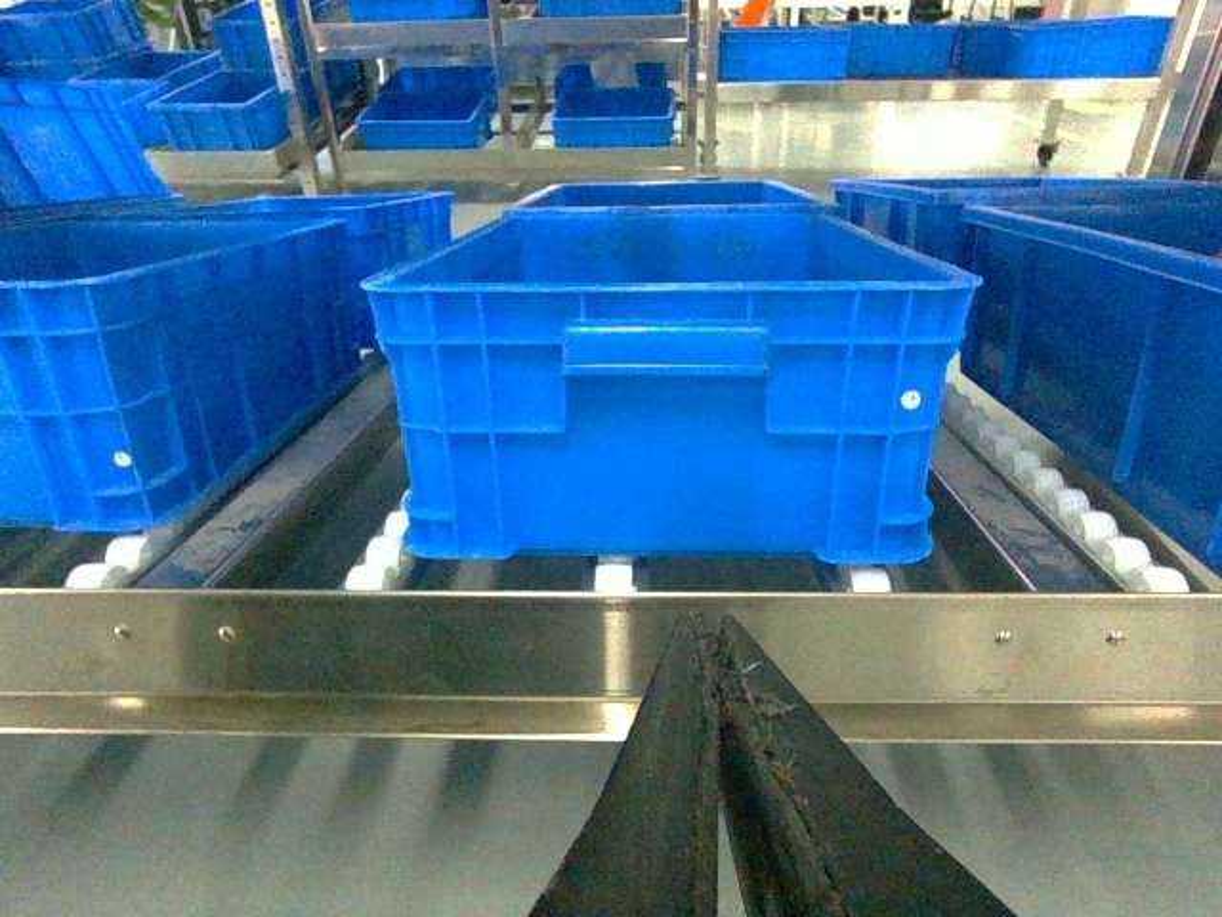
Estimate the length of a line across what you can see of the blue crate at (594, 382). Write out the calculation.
Physical span ≈ 29.3 cm
Endpoints: (396, 380), (942, 387)
Apparent span = √((942 - 396)² + (387 - 380)²) = 546 px
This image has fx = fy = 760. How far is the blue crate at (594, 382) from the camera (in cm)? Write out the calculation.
Depth = focal length · physical span / apparent span = 760 · 29.3 / 546 = 40.8 cm
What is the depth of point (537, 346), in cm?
39.7
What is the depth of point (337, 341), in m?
0.789
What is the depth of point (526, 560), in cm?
46.4
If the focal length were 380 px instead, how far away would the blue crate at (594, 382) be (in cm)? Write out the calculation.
Depth = focal length · physical span / apparent span = 380 · 29.3 / 546 = 20.4 cm
